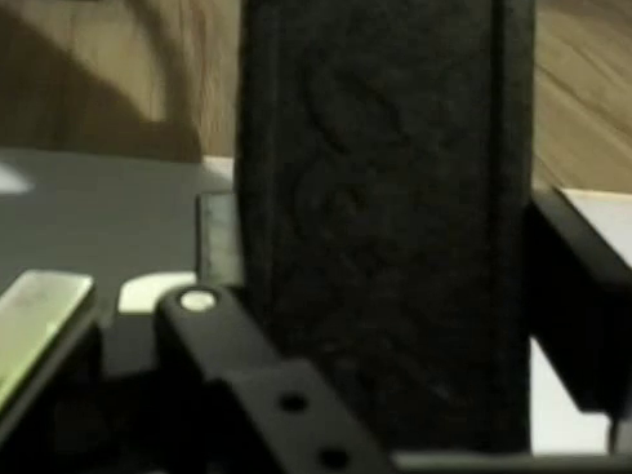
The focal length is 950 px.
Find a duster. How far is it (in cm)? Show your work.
Position in the image: (383, 115)
Edge pixels: (234, 180), (531, 184)
Apparent size = √((531 - 234)² + (184 - 180)²) = 297 px
Real size ≈ 5.0 cm
Distance from the camera = focal length · real size / apparent size = 950 · 5.0 / 297 = 16.0 cm
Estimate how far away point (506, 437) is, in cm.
15.1
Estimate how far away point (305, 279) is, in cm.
15.8
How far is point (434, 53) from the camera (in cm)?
16.3
